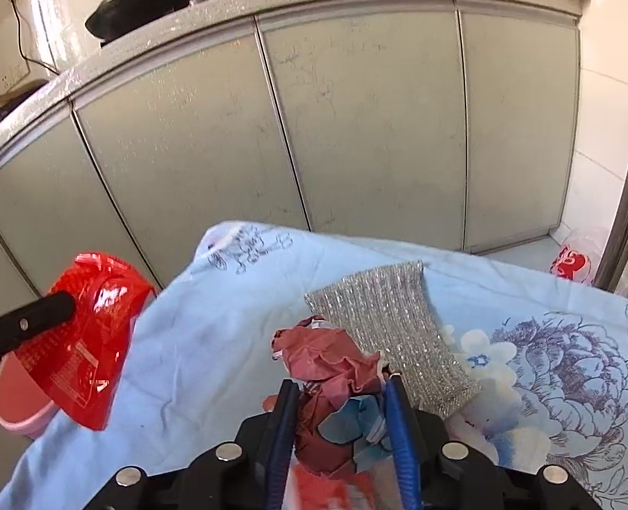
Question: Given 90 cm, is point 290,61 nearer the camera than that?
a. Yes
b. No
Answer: a.

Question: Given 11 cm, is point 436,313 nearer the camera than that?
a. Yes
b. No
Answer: b.

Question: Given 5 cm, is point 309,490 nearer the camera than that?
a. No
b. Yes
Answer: a.

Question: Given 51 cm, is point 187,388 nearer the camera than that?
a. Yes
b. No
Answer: a.

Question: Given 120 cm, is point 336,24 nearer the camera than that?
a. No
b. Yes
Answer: b.

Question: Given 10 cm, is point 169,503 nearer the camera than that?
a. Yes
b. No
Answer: a.

